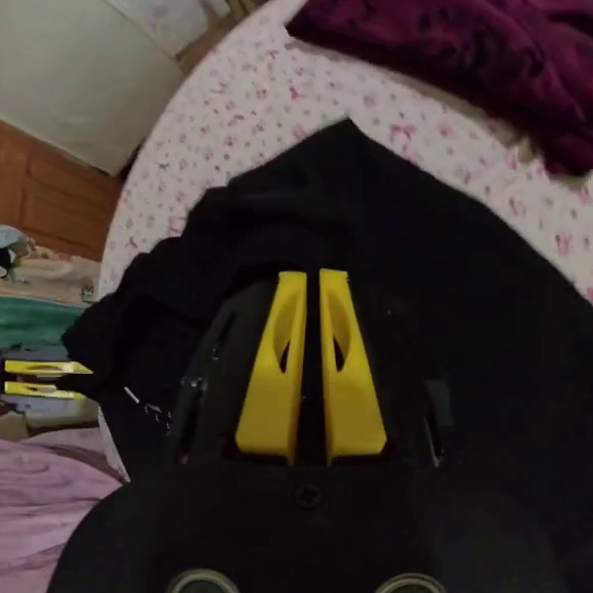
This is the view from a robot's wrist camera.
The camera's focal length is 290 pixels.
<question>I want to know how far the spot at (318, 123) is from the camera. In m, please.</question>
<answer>0.238 m</answer>
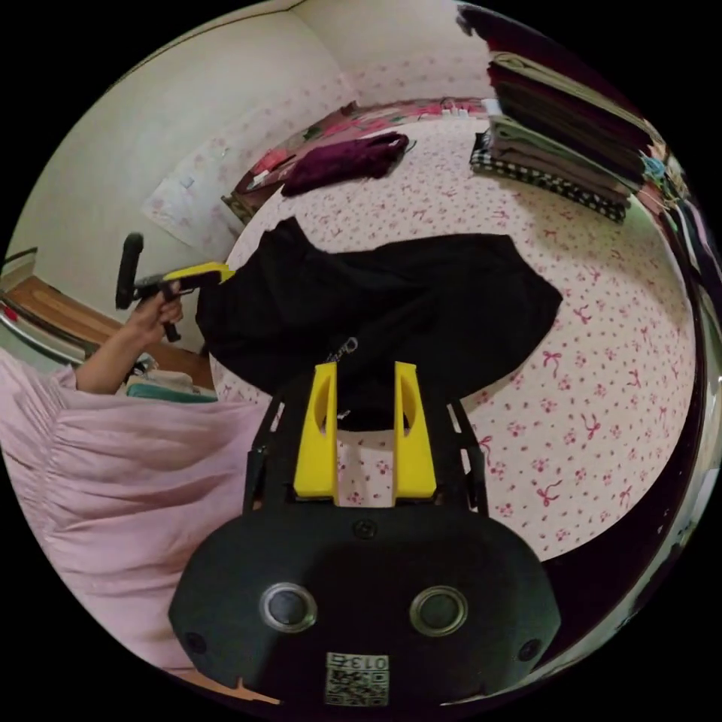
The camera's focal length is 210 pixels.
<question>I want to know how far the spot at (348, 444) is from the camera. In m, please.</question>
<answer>0.274 m</answer>
